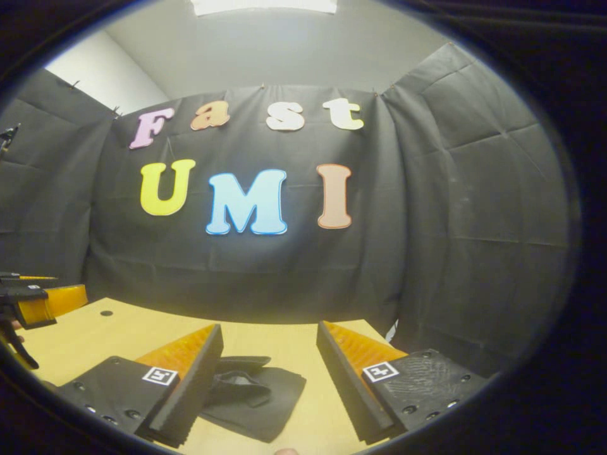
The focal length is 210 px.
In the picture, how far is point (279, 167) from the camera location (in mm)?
853

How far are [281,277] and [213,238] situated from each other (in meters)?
0.34

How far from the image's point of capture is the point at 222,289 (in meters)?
0.75

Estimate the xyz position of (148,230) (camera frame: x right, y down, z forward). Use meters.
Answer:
(-0.716, 0.014, 0.743)

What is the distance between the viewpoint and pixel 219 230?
2.558ft

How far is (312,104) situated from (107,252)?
4.904ft

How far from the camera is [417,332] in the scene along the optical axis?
62.3 cm

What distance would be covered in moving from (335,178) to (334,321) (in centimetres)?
71.3

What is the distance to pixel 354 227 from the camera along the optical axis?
0.85 m

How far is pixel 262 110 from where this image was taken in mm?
938

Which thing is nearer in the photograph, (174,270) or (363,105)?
(174,270)

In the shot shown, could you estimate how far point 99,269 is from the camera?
2.191 ft

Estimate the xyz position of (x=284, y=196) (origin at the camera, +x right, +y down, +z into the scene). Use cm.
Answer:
(-7.5, -14.8, 82.8)

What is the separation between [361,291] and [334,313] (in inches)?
6.30

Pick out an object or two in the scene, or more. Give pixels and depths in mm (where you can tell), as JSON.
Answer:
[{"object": "jeans", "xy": [258, 399]}, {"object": "desk", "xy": [115, 335], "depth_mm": 322}]

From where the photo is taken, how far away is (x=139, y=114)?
851 millimetres
